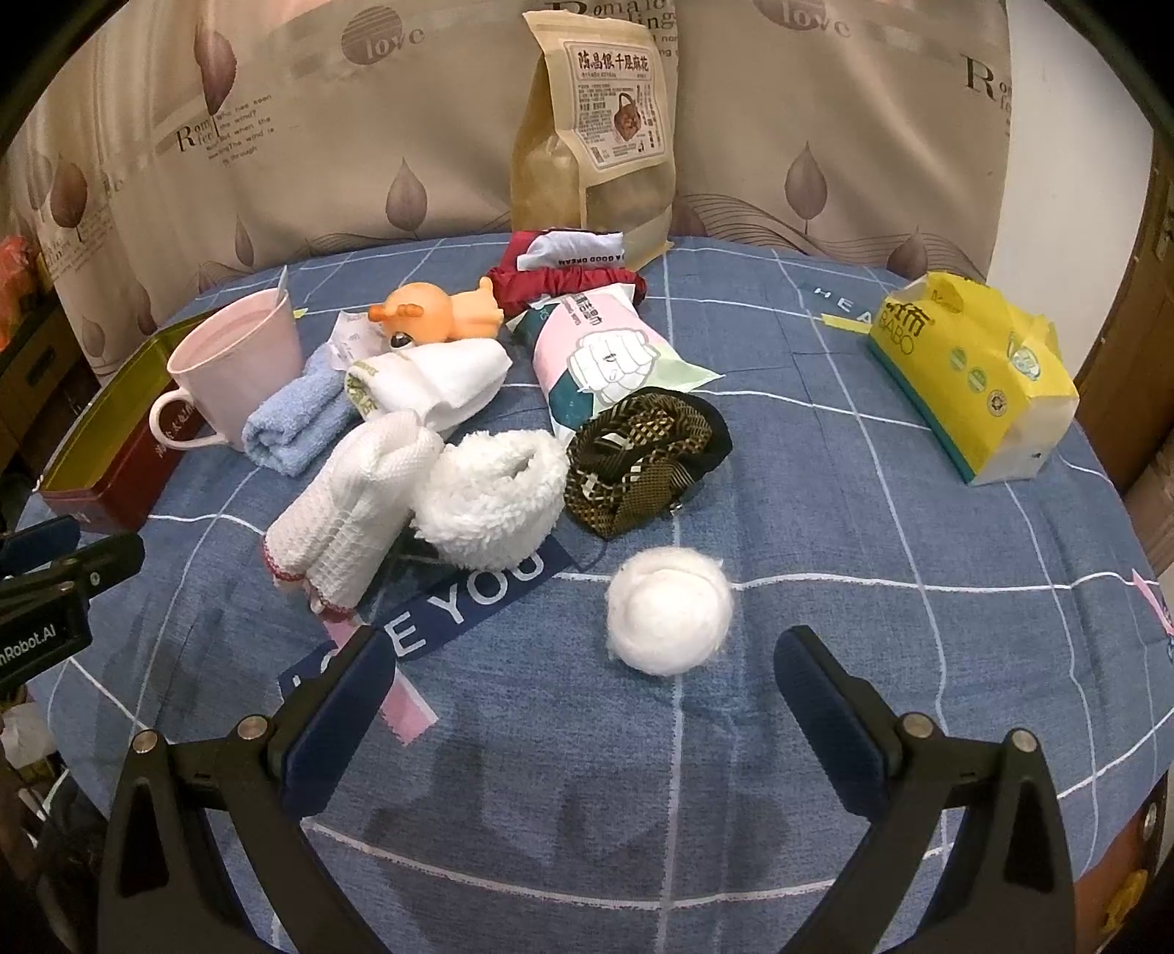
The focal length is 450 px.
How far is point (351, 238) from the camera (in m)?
0.440
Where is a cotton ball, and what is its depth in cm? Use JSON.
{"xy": [668, 610], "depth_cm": 13.9}
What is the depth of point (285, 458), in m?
0.204
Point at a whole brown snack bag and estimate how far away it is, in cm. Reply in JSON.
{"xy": [595, 125], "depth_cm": 25.1}
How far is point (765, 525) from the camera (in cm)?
19.4
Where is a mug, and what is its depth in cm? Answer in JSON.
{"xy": [235, 368], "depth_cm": 19.3}
